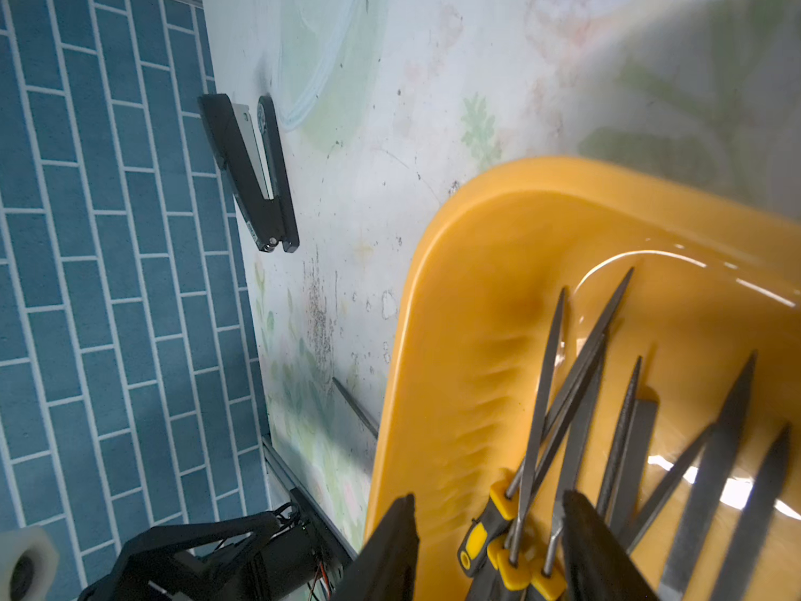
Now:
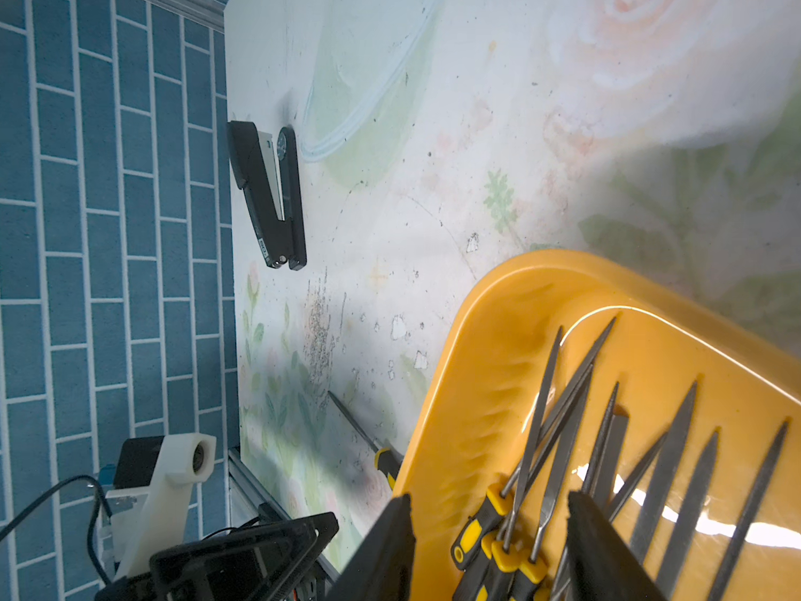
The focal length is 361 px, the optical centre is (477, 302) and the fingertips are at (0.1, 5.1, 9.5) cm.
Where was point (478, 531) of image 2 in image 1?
[484, 536]
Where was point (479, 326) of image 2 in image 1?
[442, 289]
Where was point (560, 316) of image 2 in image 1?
[560, 273]
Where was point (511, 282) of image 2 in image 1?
[473, 220]
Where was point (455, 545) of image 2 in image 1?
[461, 549]
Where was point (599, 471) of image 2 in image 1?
[622, 471]
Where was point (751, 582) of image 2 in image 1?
out of view
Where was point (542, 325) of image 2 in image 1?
[537, 287]
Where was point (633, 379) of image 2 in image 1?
[662, 351]
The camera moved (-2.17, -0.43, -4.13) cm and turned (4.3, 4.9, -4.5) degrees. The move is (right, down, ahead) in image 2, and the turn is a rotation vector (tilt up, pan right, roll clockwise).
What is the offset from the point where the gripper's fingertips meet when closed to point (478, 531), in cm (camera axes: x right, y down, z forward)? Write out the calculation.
Match in image 1: (484, 536)
Lens distortion: small
Corrected for the turn = (484, 536) rotated by (-4.3, -4.9, 4.5) degrees = (432, 576)
Disparity in x = 432 - 478 = -46 px
Pixels from centre = 432 - 477 = -45 px
Depth = (focal length * move right - pixels from centre * move ahead) / disparity = (361 * (-2.17) - (-45) * (-4.13)) / (-46) = (-783.37 - 185.85) / (-46) = -969.22 / (-46) = 21.1 cm
Right of the camera ~ 0.0 cm
Down from the camera ~ 12.4 cm
From the fingertips = (right, down, depth) - fingertips = (0.0, 12.4, 21.1) - (0.1, 5.1, 9.5) = (-0.1, 7.3, 11.6) cm
If I closed now, would that point be between the fingertips? no
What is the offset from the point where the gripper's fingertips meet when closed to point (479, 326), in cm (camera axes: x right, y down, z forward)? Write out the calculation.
Match in image 1: (442, 289)
Lens distortion: small
Corrected for the turn = (442, 289) rotated by (-4.3, -4.9, 4.5) degrees = (411, 312)
Disparity in x = 411 - 479 = -68 px
Pixels from centre = 411 - 477 = -66 px
Depth = (focal length * move right - pixels from centre * move ahead) / disparity = (361 * (-2.17) - (-66) * (-4.13)) / (-68) = (-783.37 - 272.58) / (-68) = -1055.95 / (-68) = 15.5 cm
Right of the camera = (x - centre x) * depth / focal length = (479 - 477) * 15.5 / 361 = 0.1 cm
Down from the camera = (y - centre y) * depth / focal length = (326 - 302) * 15.5 / 361 = 1.0 cm
From the fingertips = (right, down, depth) - fingertips = (0.1, 1.0, 15.5) - (0.1, 5.1, 9.5) = (0.0, -4.1, 6.0) cm
If I closed now, would that point be between the fingertips? no
